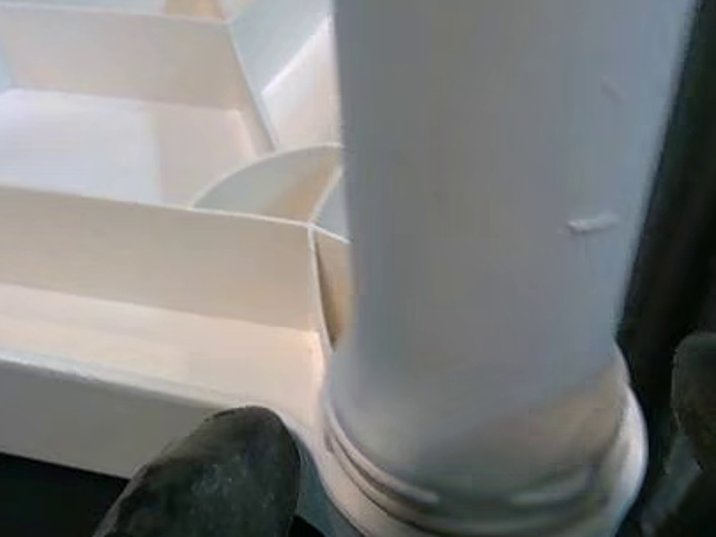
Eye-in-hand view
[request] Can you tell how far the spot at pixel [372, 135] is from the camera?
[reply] around 6.9cm
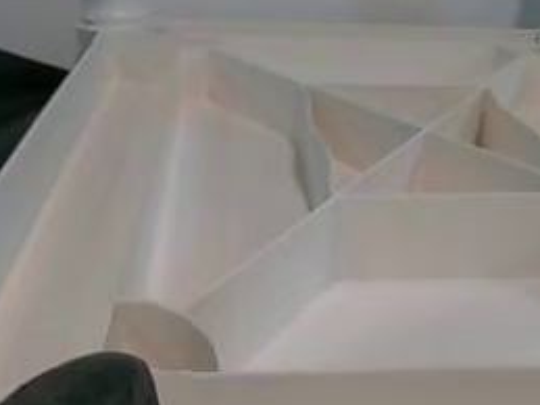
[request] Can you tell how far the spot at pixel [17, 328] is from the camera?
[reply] around 24.3cm
